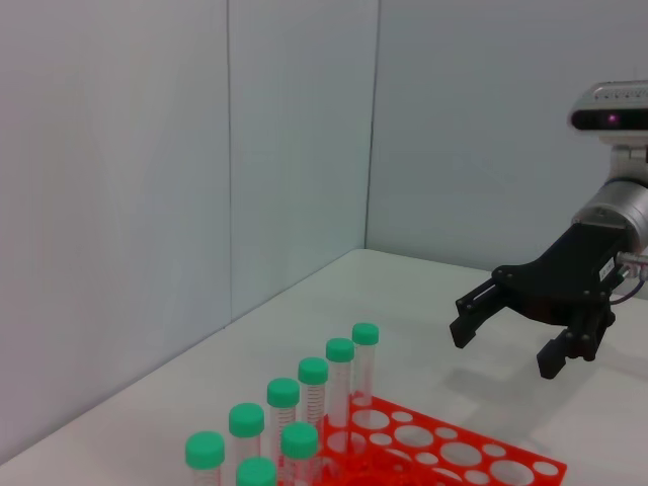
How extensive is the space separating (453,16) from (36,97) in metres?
0.636

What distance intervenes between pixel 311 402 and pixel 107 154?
270 millimetres

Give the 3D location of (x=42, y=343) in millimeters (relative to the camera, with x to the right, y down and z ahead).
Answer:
(-220, 79, 499)

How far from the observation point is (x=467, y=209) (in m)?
0.951

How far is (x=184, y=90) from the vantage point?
0.588m

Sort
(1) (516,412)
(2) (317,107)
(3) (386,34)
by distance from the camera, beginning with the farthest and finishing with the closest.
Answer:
(3) (386,34) > (2) (317,107) > (1) (516,412)

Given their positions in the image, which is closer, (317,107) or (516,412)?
(516,412)

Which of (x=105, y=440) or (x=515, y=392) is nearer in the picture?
(x=105, y=440)

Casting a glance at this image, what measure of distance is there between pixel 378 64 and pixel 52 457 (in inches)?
28.31

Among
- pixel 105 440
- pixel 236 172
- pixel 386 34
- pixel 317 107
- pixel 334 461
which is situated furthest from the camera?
pixel 386 34

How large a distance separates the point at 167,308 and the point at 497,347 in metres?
0.367

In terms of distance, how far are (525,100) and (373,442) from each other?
601mm

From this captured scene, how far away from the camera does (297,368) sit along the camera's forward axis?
0.639 metres

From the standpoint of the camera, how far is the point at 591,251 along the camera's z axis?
489 mm

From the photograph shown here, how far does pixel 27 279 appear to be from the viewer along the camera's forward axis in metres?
0.475

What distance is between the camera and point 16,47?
16.97 inches

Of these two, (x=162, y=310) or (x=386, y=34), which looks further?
(x=386, y=34)

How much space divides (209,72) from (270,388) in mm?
354

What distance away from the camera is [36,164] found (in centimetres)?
46.3

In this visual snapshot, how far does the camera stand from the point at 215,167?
0.649 meters

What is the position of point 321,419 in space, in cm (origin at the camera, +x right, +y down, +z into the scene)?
(0.3, 12.1, 43.0)

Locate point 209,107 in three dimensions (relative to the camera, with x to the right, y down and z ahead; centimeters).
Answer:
(-10.9, -13.9, 62.3)

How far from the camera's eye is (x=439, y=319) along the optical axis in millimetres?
772
